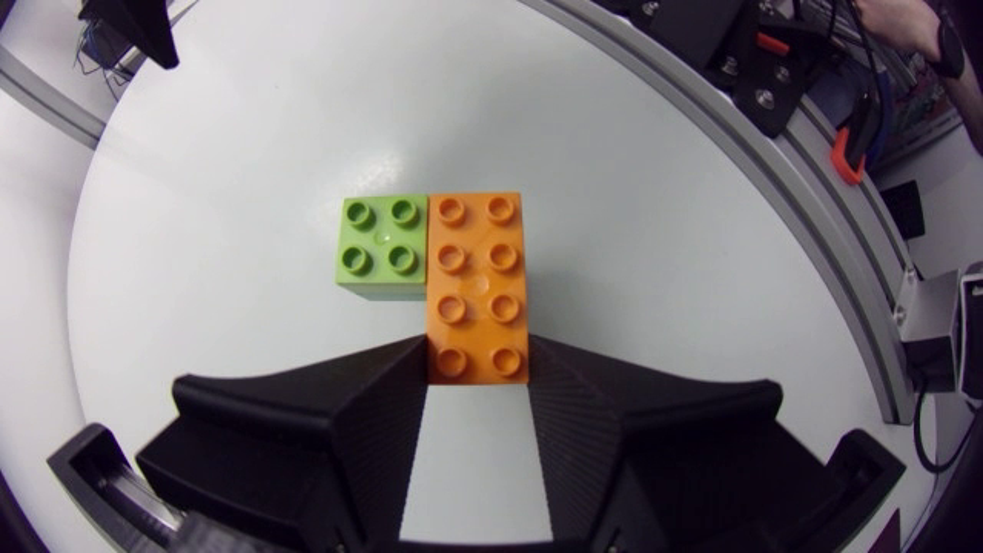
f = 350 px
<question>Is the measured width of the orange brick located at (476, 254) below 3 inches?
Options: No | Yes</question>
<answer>Yes</answer>
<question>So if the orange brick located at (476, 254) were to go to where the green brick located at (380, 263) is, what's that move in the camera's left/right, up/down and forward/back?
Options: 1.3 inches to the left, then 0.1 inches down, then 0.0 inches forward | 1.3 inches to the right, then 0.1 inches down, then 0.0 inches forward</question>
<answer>1.3 inches to the left, then 0.1 inches down, then 0.0 inches forward</answer>
